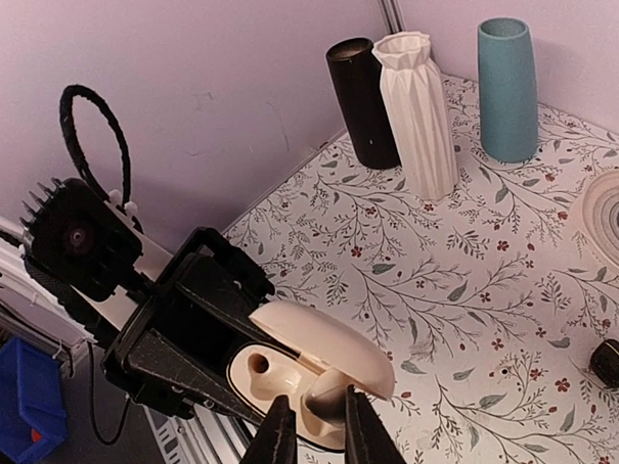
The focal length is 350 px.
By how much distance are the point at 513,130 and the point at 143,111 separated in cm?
58.1

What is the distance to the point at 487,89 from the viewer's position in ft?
1.344

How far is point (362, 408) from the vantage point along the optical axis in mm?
80

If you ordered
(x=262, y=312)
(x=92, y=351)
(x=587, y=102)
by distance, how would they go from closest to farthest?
(x=262, y=312), (x=587, y=102), (x=92, y=351)

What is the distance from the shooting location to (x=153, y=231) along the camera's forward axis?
2.072ft

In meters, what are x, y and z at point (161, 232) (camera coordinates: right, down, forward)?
(-0.290, 0.001, 0.642)

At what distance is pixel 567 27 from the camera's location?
1.239 feet

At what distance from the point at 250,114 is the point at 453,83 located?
433 mm

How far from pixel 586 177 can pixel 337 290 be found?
16.59 inches

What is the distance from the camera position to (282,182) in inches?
26.84

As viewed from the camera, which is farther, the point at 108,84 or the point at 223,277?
the point at 108,84

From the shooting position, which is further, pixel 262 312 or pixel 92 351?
pixel 92 351

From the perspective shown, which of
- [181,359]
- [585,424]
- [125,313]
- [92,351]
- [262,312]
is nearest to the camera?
[262,312]

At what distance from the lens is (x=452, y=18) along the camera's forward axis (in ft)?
1.832

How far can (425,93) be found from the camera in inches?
14.34

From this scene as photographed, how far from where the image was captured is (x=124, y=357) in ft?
0.464

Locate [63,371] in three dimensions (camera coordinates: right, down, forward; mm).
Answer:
(-529, 301, 581)

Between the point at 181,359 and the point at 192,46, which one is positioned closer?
the point at 181,359

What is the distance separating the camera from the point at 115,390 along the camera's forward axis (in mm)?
504

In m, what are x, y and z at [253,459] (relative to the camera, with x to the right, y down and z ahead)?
(-0.012, 0.047, 0.062)

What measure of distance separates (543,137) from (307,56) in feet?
1.535

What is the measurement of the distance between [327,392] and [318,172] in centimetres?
57.3

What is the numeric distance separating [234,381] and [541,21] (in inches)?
25.28
